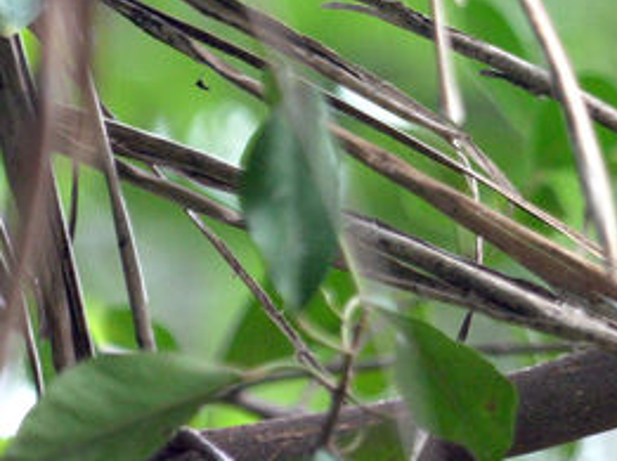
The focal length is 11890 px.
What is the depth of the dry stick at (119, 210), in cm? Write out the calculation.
Opposite edges: (85, 72), (150, 351)
Actual size ≈ 7.9 cm
Size in the image = sqrt((150 - 85)^2 + (351 - 72)^2) = 286 px
Depth = focal length * actual size / size in the image = 11890 * 7.9 / 286 = 328.4 cm
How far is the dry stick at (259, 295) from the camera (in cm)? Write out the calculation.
Opposite edges: (189, 208), (332, 389)
Actual size ≈ 7.3 cm
Size in the image = sqrt((332 - 189)^2 + (389 - 208)^2) = 231 px
Depth = focal length * actual size / size in the image = 11890 * 7.3 / 231 = 375.7 cm
